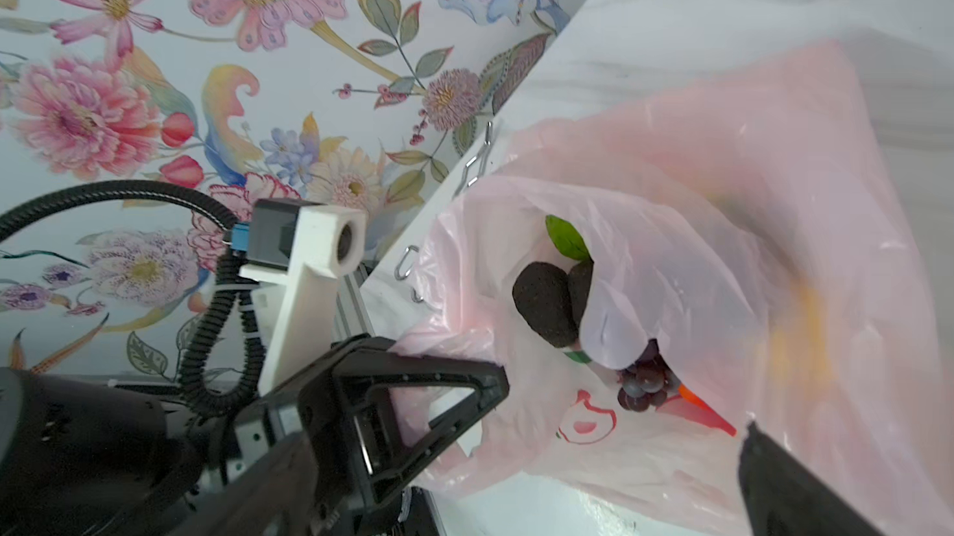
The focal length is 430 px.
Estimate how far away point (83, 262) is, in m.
0.49
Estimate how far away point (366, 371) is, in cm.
20.7
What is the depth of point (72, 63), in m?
0.39
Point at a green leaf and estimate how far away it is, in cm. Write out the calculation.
Pixel: (146, 357)
Endpoints: (125, 343), (164, 372)
Size in the image = √((164 − 125)² + (372 − 343)²) = 49 px
Real size ≈ 6.7 cm
Distance from the camera = focal length × real size ÷ size in the image = 430 × 6.7 ÷ 49 = 58.8 cm
